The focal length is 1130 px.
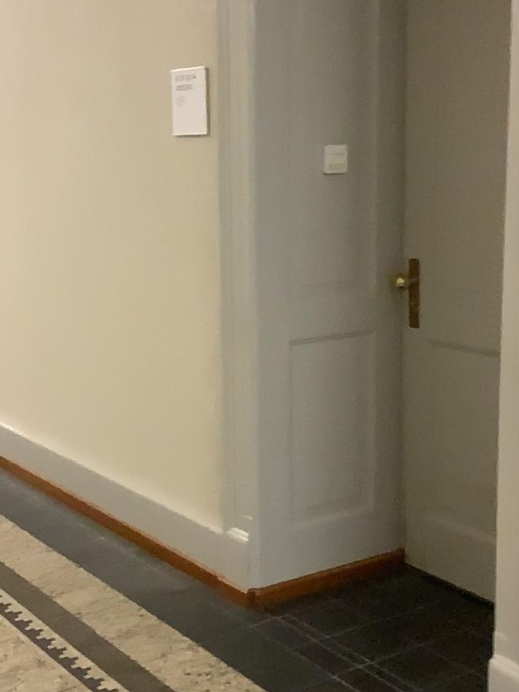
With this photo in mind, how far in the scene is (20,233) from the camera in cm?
493

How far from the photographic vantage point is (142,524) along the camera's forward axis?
4.21 meters

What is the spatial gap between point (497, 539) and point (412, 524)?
1.21m

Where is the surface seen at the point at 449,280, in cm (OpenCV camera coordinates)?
(62, -21, 370)

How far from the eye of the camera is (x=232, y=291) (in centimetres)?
361

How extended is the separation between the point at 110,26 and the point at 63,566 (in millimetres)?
1950

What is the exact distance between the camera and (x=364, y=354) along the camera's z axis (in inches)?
149

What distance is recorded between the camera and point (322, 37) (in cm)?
350

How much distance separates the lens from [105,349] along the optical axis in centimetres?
439

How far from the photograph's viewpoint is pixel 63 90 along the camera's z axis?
4.49 meters

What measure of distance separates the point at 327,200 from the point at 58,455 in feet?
6.12

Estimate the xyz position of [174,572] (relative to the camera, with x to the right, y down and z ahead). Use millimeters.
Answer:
(-297, 788, 3957)

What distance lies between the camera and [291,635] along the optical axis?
3461 mm

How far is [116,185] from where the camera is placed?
4179 mm

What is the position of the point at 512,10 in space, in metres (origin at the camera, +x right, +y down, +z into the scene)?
(0.57, -0.75, 2.52)
